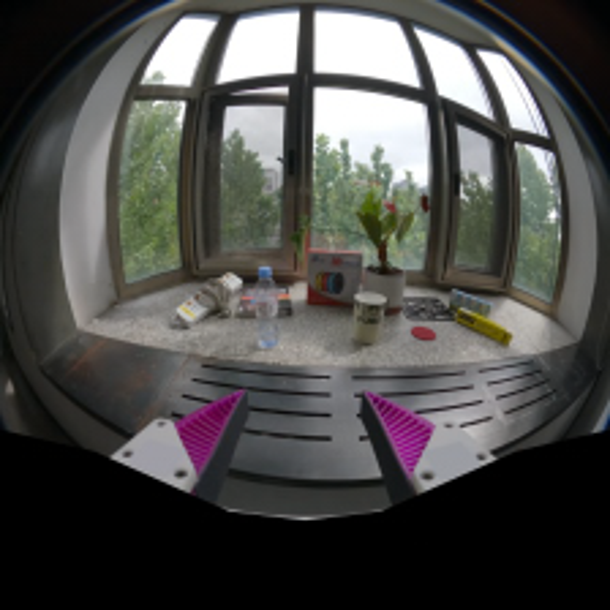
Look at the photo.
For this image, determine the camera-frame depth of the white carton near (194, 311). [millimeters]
744 millimeters
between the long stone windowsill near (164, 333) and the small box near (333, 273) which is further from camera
the small box
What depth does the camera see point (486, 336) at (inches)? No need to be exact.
27 inches
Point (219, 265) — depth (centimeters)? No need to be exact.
116 centimeters
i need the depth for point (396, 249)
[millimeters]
1185 millimeters
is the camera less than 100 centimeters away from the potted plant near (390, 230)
yes
